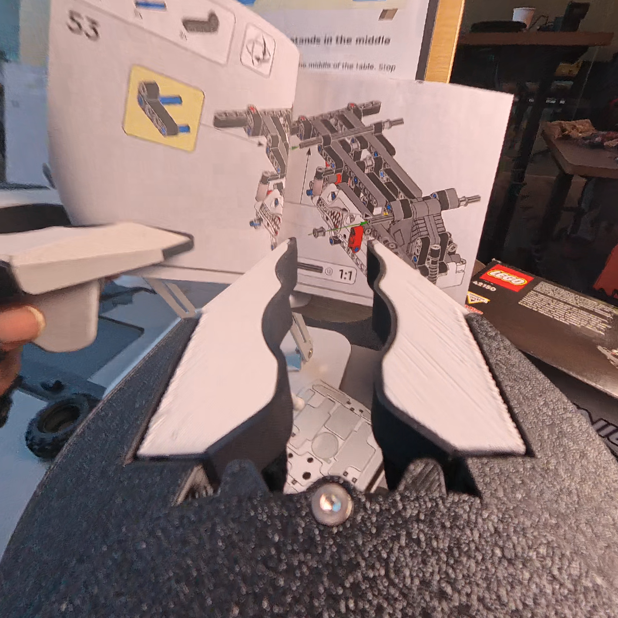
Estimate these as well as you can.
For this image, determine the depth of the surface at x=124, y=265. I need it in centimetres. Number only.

15.5

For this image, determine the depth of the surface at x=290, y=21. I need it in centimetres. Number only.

19.7

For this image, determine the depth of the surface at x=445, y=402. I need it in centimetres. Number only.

7.1

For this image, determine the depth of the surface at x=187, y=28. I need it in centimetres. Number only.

14.2

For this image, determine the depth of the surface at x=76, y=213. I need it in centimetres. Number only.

15.9

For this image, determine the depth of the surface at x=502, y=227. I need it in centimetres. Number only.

163.8

